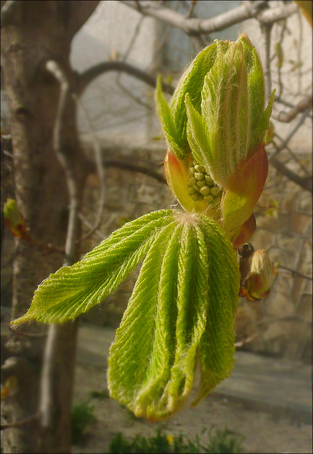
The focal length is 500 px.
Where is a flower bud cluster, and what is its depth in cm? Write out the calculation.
Pixel: (203, 186)
Opposite edges: (190, 166), (216, 207)
Span in the image = sqrt((216 - 190)^2 + (207 - 166)^2) = 49 px
Real span: about 1.3 cm
Depth = focal length * real span / span in the image = 500 * 1.3 / 49 = 13.3 cm
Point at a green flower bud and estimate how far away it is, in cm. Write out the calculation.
Pixel: (218, 133)
Opposite edges: (220, 41), (227, 235)
Span in the image = sqrt((227 - 220)^2 + (235 - 41)^2) = 194 px
Real span: about 5.1 cm
Depth = focal length * real span / span in the image = 500 * 5.1 / 194 = 13.1 cm
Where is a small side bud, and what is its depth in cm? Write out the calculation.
Pixel: (258, 277)
Opposite edges: (252, 300), (264, 249)
Span in the image = sqrt((264 - 252)^2 + (300 - 249)^2) = 52 px
Real span: about 1.7 cm
Depth = focal length * real span / span in the image = 500 * 1.7 / 52 = 16.3 cm
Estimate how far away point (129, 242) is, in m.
0.134
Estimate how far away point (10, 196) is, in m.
0.210
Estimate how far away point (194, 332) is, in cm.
12.2
